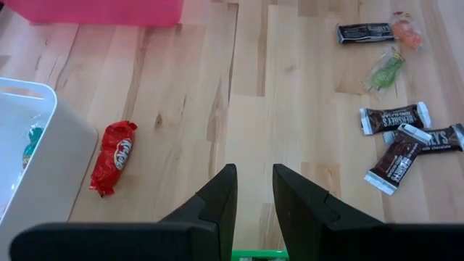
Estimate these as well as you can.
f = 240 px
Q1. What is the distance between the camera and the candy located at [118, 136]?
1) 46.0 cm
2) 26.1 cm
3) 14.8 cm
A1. 2

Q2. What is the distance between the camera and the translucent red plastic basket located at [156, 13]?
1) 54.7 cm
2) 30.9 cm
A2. 2

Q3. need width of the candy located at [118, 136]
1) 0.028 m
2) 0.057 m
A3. 1

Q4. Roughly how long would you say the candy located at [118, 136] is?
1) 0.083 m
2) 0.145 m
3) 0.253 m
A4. 1

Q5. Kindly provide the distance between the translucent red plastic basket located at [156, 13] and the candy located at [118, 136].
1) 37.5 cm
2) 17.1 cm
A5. 2

